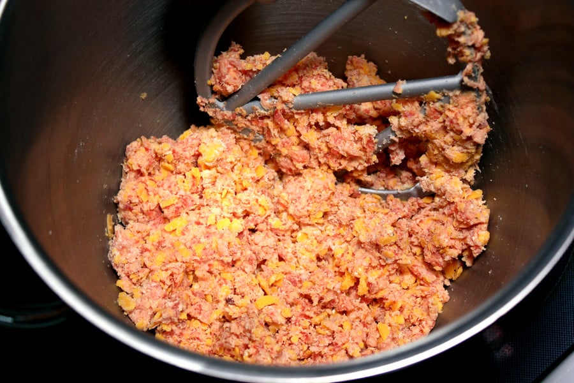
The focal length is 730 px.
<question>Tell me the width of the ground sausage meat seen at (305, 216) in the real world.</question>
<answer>around 16.0 cm</answer>
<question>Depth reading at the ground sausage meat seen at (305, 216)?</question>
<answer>around 30.6 cm</answer>
